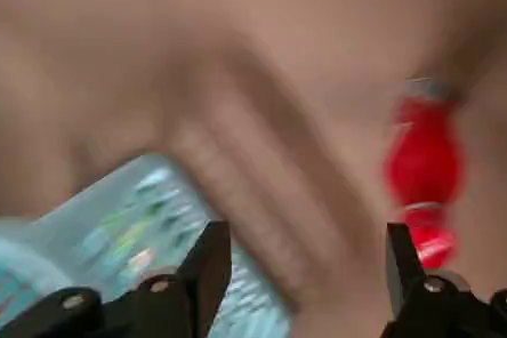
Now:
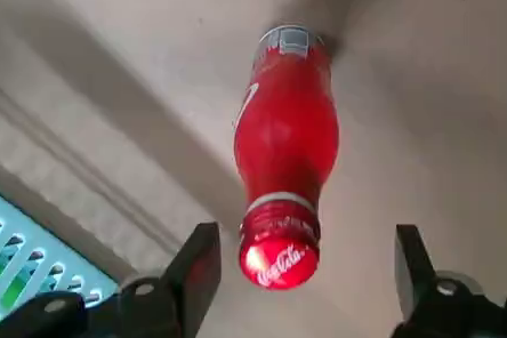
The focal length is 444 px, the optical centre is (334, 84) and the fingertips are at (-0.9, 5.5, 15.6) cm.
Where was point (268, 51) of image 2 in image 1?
[412, 99]
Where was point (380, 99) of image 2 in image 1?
[499, 149]
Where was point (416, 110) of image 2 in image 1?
out of view
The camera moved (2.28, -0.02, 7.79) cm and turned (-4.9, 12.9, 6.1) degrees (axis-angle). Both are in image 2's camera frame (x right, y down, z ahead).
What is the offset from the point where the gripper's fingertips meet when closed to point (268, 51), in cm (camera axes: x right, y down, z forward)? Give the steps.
In image 1: (412, 99)
Lens distortion: small
Corrected for the turn = (412, 99) rotated by (4.9, -12.9, -6.1) degrees = (311, 58)
Parallax in x = 311 − 268 = 43 px
Pixels from centre = 311 − 334 = -23 px
Depth = (focal length × move right − pixels from centre × move ahead) ÷ parallax = (444 × 2.28 − (-23) × 7.79) ÷ 43 = (1012.32 − (-179.17)) ÷ 43 = 1191.49 ÷ 43 = 27.7 cm
Right of the camera = (x − centre x) × depth ÷ focal length = (268 − 334) × 27.7 ÷ 444 = -4.1 cm
Down from the camera = (y − centre y) × depth ÷ focal length = (51 − 84) × 27.7 ÷ 444 = -2.1 cm
From the fingertips = (right, down, depth) − fingertips = (-4.1, -2.1, 27.7) − (-0.9, 5.5, 15.6) = (-3.2, -7.6, 12.1) cm
Would closing now pinch that exact spot? no
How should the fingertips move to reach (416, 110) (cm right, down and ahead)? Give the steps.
In image 1: out of view, so can't triangulate
Depth ≈ 34.1 cm
Right of the camera = (x − centre x) × depth ÷ focal length = (416 − 334) × 34.1 ÷ 444 = 6.3 cm
Down from the camera = (y − centre y) × depth ÷ focal length = (110 − 84) × 34.1 ÷ 444 = 2.0 cm
From the fingertips = (right, down, depth) − fingertips = (6.3, 2.0, 34.1) − (-0.9, 5.5, 15.6) = (7.2, -3.5, 18.5) cm
Would closing now pinch that exact spot? no
